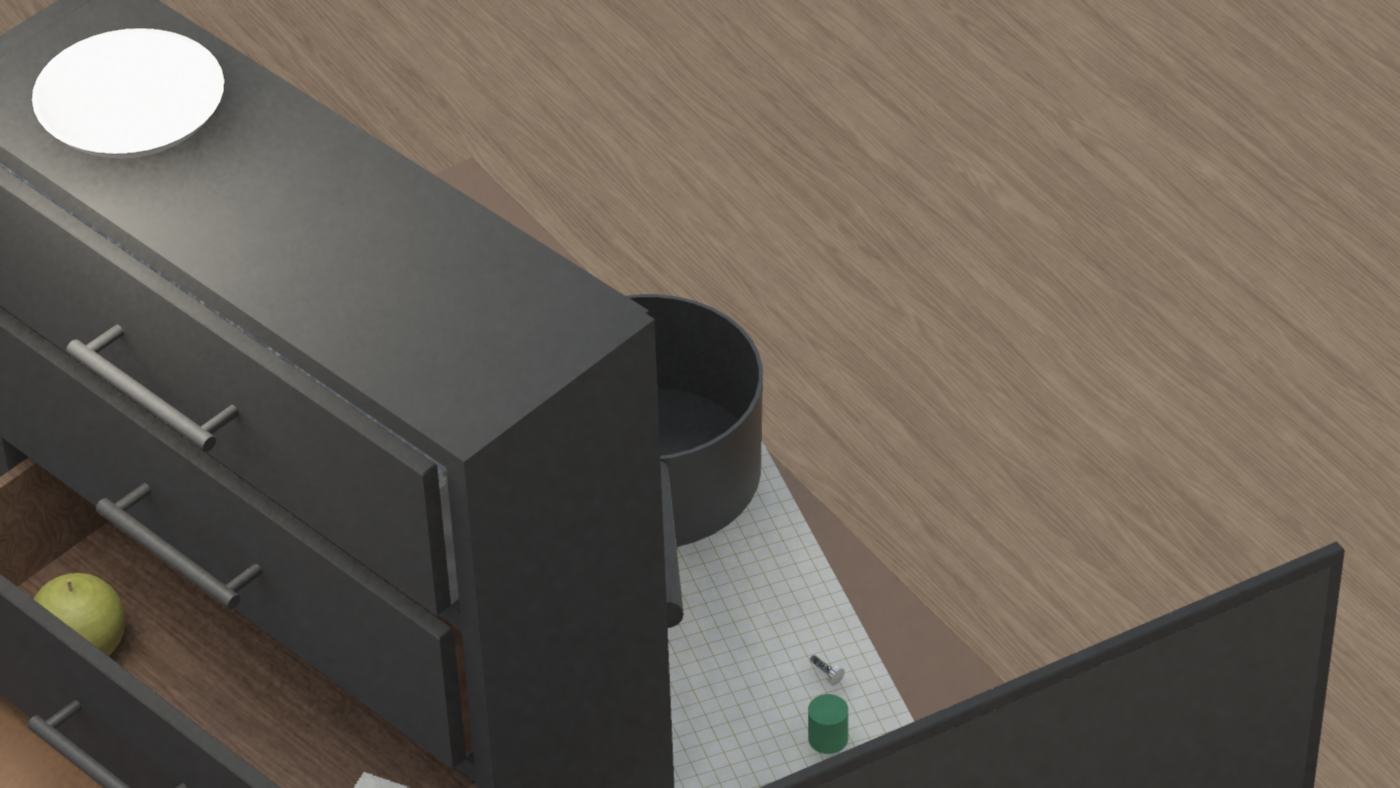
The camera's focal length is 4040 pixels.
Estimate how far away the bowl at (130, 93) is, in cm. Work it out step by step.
Physical span ≈ 11.8 cm
Edge pixels: (33, 93), (221, 93)
Apparent span = 221 − 33 = 188 px
Distance from the camera = focal length × physical span / apparent span = 4040 × 11.8 / 188 = 253.6 cm
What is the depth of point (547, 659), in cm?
251.6
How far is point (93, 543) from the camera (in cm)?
288.6
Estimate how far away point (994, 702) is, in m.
2.185
